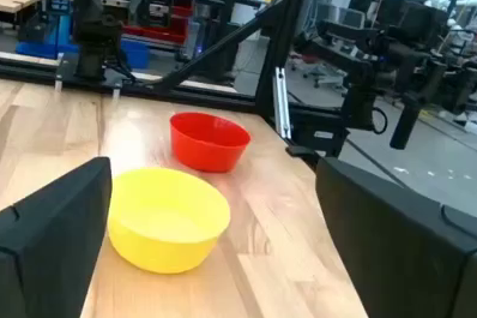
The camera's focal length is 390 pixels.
> Should the TCP slide left or right to align with the yellow bowl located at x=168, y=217?
Left, judging by the image.
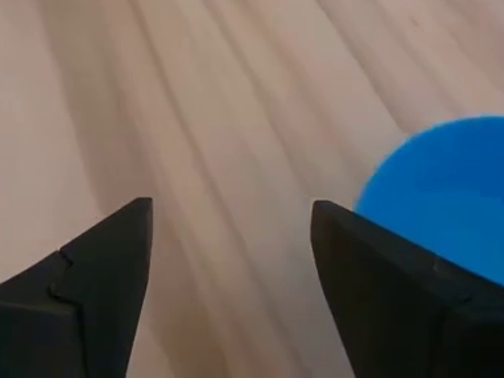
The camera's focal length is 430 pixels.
> Should the TCP slide left or right to align with the light blue bowl located at x=496, y=212?
Right, judging by the image.
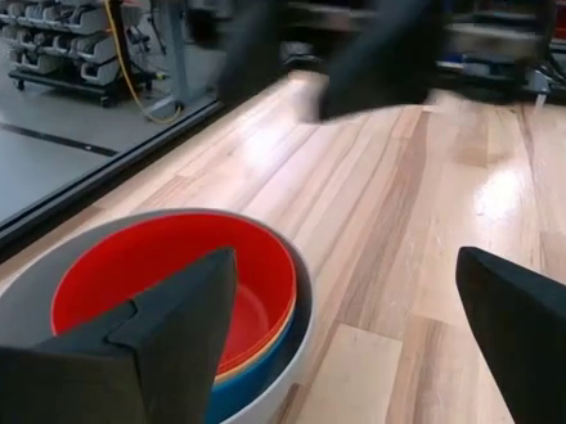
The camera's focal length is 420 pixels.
> Should the TCP slide left or right to align with the grey bowl located at x=34, y=298?
Left, judging by the image.
